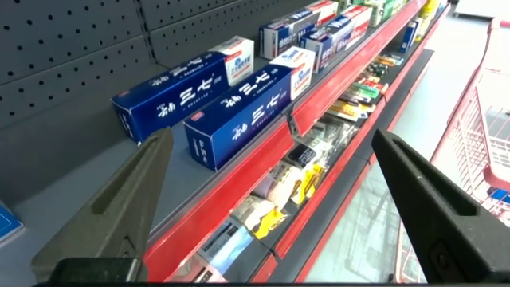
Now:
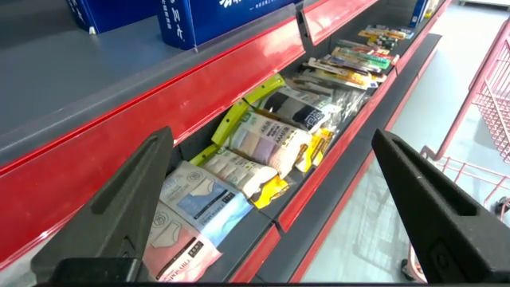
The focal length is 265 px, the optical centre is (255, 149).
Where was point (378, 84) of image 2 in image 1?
[368, 114]
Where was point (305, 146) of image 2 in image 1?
[299, 181]
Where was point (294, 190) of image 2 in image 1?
[289, 222]
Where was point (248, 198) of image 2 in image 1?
[249, 231]
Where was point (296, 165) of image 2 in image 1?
[291, 198]
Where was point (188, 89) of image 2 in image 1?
[211, 203]
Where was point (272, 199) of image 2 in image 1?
[270, 230]
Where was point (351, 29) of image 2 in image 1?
hidden
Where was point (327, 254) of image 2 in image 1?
[320, 268]
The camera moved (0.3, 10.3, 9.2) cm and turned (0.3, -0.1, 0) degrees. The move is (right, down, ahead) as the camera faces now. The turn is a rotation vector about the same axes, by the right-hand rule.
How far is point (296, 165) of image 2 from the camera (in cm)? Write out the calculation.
In image 1: (291, 198)
Lens distortion: small
Without the rotation = (291, 198) rotated by (-0.3, 0.1, 0) degrees = (292, 199)
Shift in y = 199 − 165 = 34 px
Pixels from centre = 199 − 149 = 50 px
Depth = (focal length × move down − pixels from centre × move ahead) ÷ shift = (265 × 10.3 − 50 × 9.2) ÷ 34 = (2729.5 − 460) ÷ 34 = 2269.5 ÷ 34 = 66.8 cm
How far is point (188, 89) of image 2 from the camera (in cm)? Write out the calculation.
In image 1: (211, 203)
Lens distortion: small
Without the rotation = (211, 203) rotated by (-0.3, 0.1, 0) degrees = (211, 204)
Shift in y = 204 − 89 = 115 px
Pixels from centre = 204 − 149 = 55 px
Depth = (focal length × move down − pixels from centre × move ahead) ÷ shift = (265 × 10.3 − 55 × 9.2) ÷ 115 = (2729.5 − 506) ÷ 115 = 2223.5 ÷ 115 = 19.3 cm
